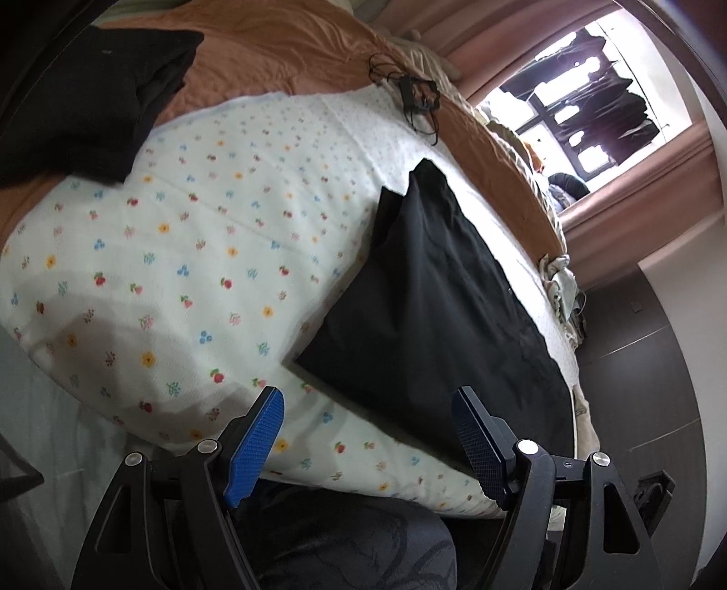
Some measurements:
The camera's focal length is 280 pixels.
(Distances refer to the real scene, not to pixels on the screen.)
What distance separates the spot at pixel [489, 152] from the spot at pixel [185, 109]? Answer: Somewhere around 867 millimeters.
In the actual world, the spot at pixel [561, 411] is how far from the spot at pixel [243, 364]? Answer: I get 560 millimeters.
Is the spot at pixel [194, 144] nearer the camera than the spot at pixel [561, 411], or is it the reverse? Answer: Pretty sure it's the spot at pixel [194, 144].
